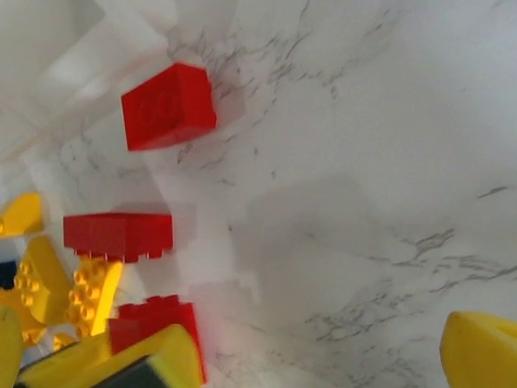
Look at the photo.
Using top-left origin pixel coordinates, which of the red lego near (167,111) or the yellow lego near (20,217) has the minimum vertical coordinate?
the red lego
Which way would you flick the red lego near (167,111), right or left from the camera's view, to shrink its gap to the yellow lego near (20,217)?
left
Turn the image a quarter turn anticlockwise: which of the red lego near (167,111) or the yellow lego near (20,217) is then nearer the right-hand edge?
the yellow lego
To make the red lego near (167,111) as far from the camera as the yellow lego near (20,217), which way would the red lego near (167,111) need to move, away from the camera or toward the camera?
away from the camera
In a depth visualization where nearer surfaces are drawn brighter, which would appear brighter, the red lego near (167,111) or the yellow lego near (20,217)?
the red lego
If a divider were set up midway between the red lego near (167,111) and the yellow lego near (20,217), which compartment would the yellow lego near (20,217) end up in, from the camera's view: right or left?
left
